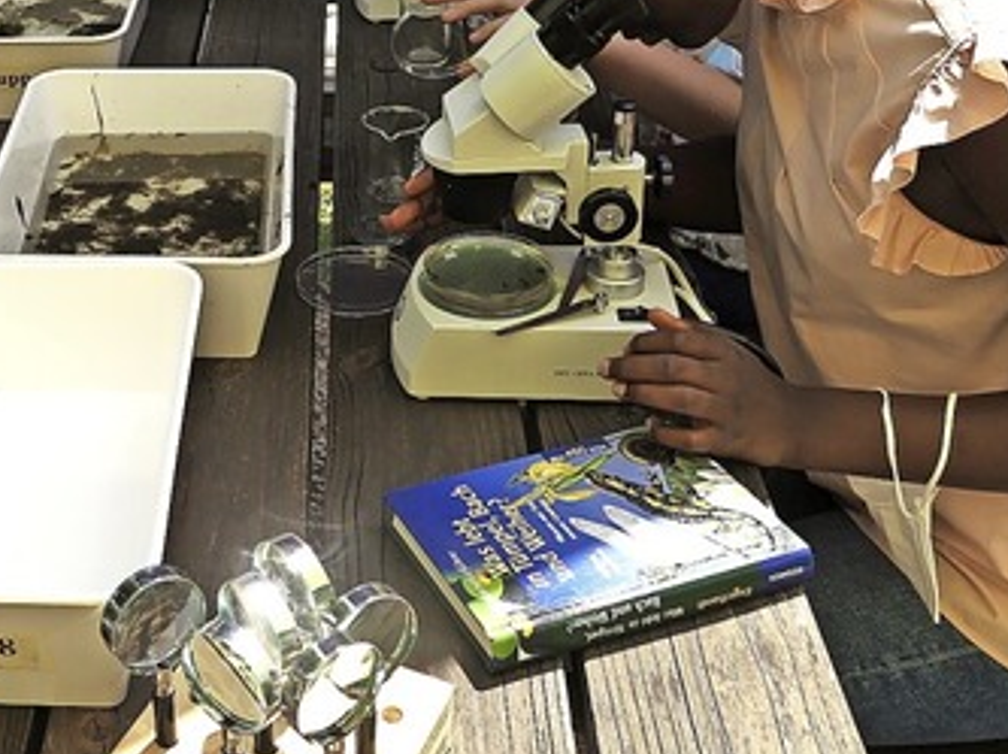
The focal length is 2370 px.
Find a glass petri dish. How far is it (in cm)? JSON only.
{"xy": [488, 277], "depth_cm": 161.2}
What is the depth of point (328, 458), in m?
1.53
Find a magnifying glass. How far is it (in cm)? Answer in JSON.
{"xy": [155, 631], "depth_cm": 127.3}
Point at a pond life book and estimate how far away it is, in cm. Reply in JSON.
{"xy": [591, 543], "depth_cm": 142.5}
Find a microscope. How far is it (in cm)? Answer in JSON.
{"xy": [537, 213], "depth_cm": 159.1}
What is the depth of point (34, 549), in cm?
144.5
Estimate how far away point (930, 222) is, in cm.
152.1
